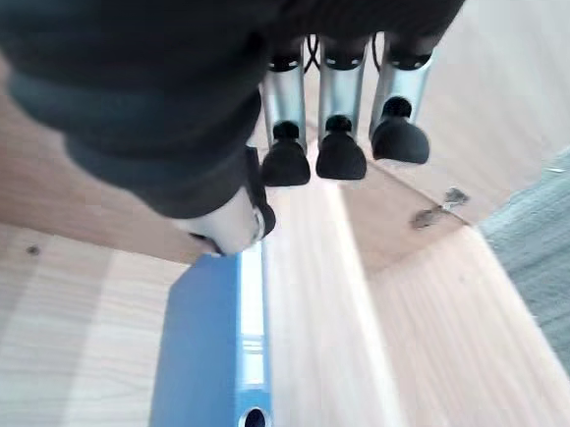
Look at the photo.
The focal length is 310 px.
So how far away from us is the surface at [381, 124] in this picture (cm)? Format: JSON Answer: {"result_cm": 13.4}
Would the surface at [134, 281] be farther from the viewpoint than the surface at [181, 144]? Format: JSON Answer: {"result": true}
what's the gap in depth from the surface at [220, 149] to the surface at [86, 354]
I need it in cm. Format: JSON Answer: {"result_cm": 31.6}
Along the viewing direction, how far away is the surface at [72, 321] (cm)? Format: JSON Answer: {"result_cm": 39.4}
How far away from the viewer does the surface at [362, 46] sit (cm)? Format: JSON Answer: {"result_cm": 12.3}
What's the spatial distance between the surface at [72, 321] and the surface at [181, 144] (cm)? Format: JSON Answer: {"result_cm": 44.7}
